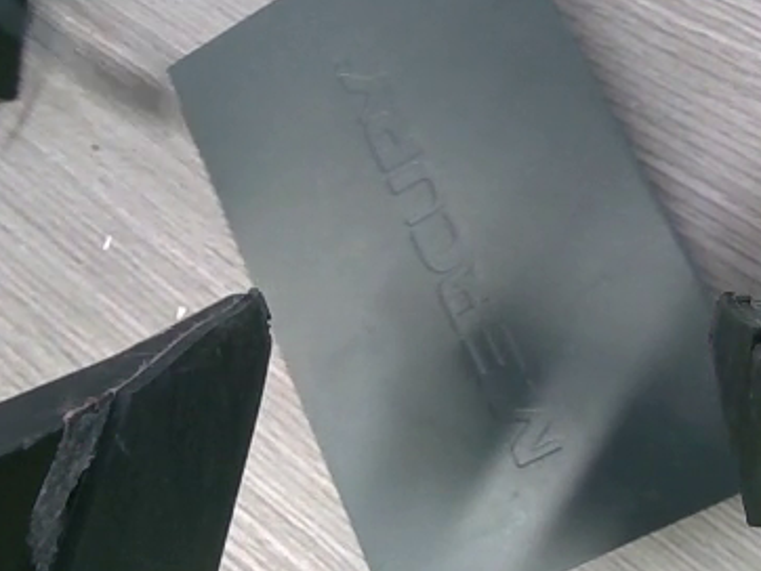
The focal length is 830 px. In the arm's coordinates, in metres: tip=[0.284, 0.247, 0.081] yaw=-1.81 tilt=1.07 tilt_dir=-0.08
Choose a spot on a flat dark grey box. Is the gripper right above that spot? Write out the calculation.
Flat dark grey box: pixel (463, 267)
Where the gripper would land: (540, 331)
Offset right in the picture ≈ -0.018 m
Offset up in the picture ≈ 0.015 m
Picture right, in the arm's axes = (cos(yaw), sin(yaw)) = (cos(-1.81), sin(-1.81)) = (-0.237, -0.972)
Picture up, in the arm's axes = (-sin(yaw), cos(yaw)) = (0.972, -0.237)
Move = offset right · picture right + offset up · picture up = -0.018 · (-0.237, -0.972) + 0.015 · (0.972, -0.237) = (0.019, 0.014) m
Goal = tip + move = (0.284, 0.247) + (0.019, 0.014) = (0.303, 0.261) m
Length of the move = √(0.019² + 0.014²) = 0.024 m
Lined up (within 0.02 m)? 0.024 ≥ 0.02, so no
